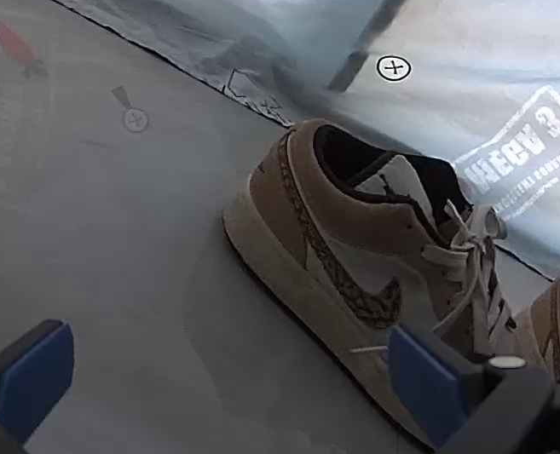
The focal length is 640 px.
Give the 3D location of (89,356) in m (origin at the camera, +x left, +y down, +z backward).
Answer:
(0.085, 0.059, -0.274)

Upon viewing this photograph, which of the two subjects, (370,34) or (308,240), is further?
(370,34)

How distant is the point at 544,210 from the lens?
0.575 m

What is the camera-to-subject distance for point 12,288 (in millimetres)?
275

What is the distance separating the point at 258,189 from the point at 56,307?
0.418 ft

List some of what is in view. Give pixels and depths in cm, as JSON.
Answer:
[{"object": "tan sneaker", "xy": [360, 256], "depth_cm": 31.5}]

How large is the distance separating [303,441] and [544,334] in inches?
8.03

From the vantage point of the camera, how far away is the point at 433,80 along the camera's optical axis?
531 mm

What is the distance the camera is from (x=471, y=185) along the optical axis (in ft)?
1.898

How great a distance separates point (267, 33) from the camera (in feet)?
1.774

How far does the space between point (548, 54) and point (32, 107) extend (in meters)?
0.414

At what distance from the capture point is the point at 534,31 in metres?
0.488

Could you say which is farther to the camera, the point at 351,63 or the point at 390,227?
the point at 351,63

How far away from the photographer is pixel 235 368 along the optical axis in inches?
12.34

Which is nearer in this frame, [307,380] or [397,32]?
[307,380]

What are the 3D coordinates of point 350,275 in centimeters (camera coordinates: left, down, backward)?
(-3.6, 2.5, -32.0)

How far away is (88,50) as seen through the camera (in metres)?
0.453

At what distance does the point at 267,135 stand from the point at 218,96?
0.166ft
